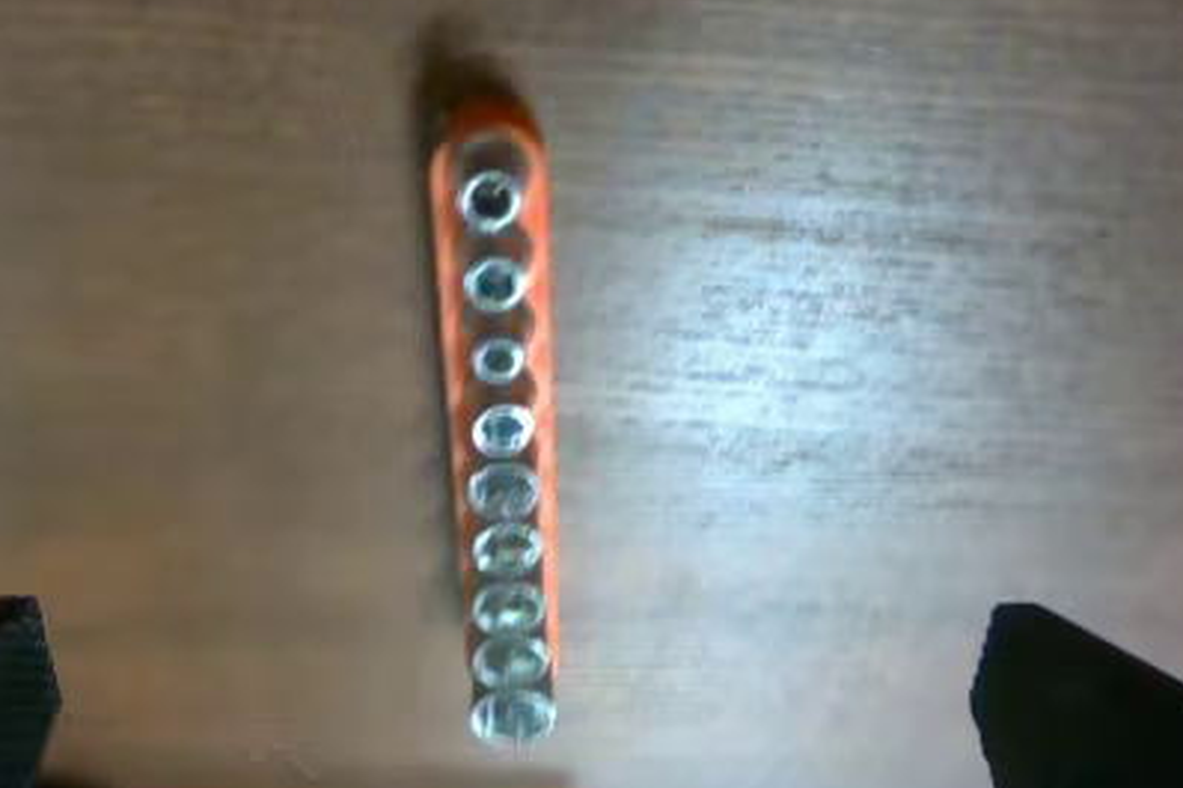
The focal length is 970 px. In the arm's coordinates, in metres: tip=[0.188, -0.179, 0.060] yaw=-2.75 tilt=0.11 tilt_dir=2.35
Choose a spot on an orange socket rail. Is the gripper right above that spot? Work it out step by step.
Orange socket rail: at (488, 162)
Going straight down, the gripper lands at: (488, 354)
Error right in the picture ≈ 0.000 m
Error up in the picture ≈ 0.027 m
Picture right, in the arm's axes = (cos(yaw), sin(yaw)) = (cos(-2.75), sin(-2.75)) = (-0.924, -0.382)
Picture up, in the arm's axes = (-sin(yaw), cos(yaw)) = (0.382, -0.924)
Move = error right × picture right + error up × picture up = 0.000 × (-0.924, -0.382) + 0.027 × (0.382, -0.924) = (0.010, -0.025) m
Goal = tip + move = (0.188, -0.179) + (0.010, -0.025) = (0.198, -0.204) m
Distance to move = √(0.010² + (-0.025)²) = 0.027 m
Lined up (within 0.02 m)? 0.027 ≥ 0.02, so no
